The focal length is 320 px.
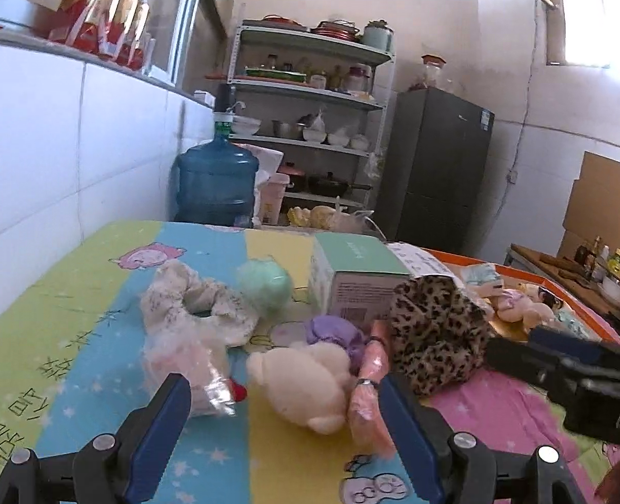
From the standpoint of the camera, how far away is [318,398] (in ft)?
0.503

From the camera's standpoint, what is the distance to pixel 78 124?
0.317 metres

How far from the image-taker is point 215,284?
25.7cm

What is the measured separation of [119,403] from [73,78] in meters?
0.392

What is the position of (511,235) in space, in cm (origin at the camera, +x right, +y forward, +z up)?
(136.9, 182.4, 15.7)

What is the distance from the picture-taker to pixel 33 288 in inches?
9.28

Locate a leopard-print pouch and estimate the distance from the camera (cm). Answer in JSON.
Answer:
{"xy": [436, 331], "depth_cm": 20.6}

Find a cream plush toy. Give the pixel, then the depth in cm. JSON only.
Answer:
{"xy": [308, 382], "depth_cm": 15.8}

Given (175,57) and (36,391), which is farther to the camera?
(175,57)

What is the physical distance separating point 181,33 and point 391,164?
1650 mm

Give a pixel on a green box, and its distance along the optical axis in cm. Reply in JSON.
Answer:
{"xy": [354, 274], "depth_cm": 22.9}

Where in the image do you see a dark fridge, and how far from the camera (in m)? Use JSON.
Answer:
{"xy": [441, 167], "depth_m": 1.875}

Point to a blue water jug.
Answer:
[216, 182]

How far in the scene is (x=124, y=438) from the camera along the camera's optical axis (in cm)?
6.2

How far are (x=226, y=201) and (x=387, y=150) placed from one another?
1.661 metres

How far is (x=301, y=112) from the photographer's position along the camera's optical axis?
6.857 ft

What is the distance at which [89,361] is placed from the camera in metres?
0.173

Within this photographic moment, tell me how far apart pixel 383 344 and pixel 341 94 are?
1.964 m

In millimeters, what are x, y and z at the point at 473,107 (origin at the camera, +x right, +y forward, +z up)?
(1066, 1704, 971)

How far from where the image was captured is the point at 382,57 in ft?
5.876

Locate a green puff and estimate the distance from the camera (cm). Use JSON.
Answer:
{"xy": [264, 285], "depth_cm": 24.6}

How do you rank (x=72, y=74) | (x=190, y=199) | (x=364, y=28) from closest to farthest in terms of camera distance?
(x=72, y=74) < (x=190, y=199) < (x=364, y=28)

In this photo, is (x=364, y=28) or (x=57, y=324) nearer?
(x=57, y=324)
